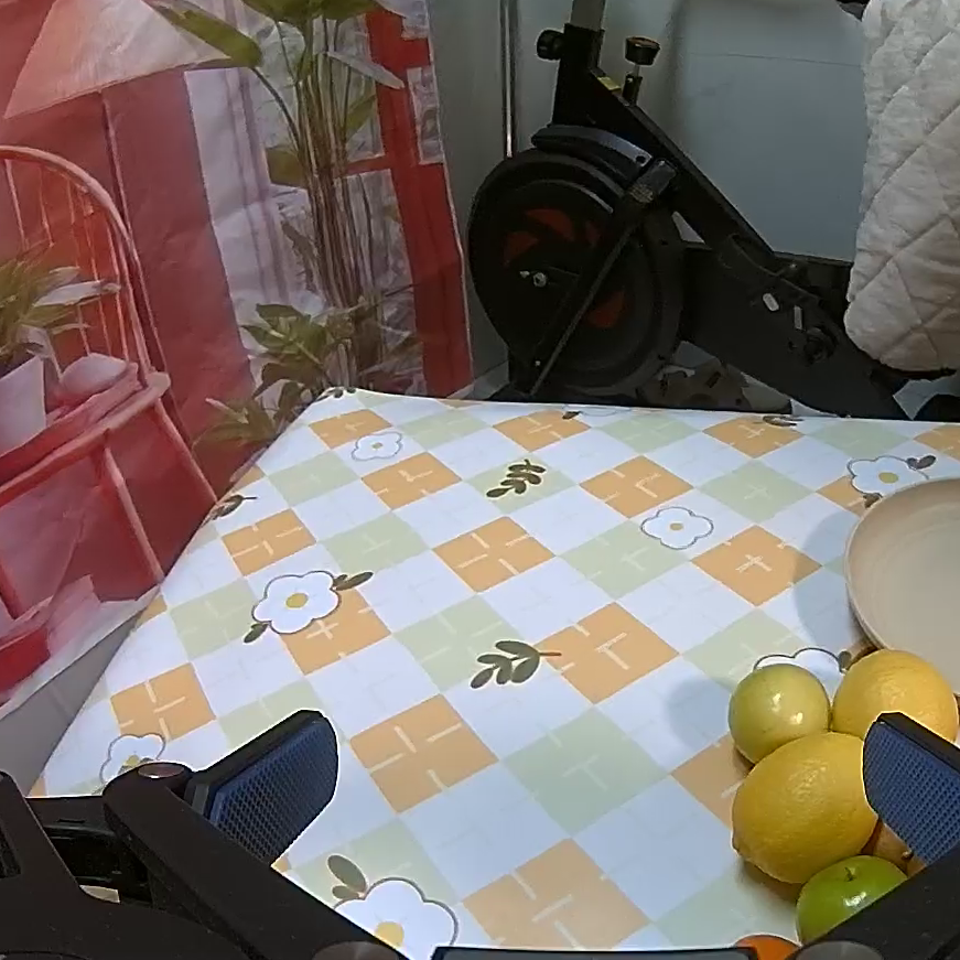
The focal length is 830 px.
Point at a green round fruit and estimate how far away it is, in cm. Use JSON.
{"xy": [778, 703], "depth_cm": 34.7}
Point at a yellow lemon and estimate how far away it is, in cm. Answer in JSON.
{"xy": [802, 812], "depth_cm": 29.2}
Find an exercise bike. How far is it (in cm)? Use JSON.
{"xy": [606, 256], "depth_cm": 132.6}
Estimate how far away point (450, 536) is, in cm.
52.3
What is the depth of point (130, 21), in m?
0.667
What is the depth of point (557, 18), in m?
1.467
